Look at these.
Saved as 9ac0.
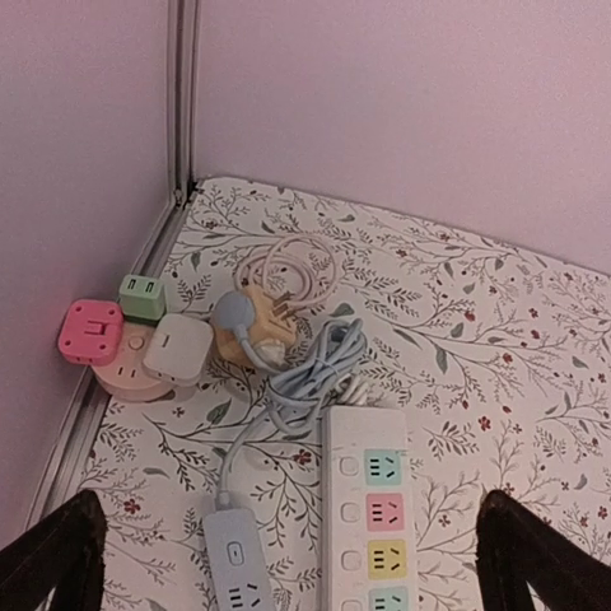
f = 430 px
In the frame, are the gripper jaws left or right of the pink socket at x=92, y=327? right
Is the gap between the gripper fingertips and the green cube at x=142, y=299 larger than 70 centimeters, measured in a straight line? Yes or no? no
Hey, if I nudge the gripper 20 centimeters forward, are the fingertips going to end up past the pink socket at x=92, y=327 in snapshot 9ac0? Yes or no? no
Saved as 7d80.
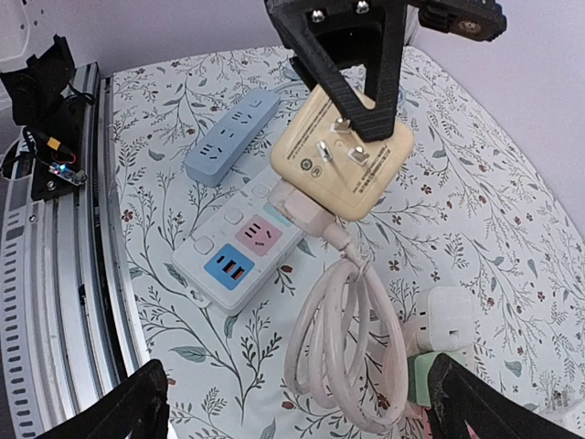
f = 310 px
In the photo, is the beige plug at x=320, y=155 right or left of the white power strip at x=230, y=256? right
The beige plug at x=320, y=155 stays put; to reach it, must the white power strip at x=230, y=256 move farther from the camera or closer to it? closer
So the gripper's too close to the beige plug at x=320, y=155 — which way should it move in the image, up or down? down
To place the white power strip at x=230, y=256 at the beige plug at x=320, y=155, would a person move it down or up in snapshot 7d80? up
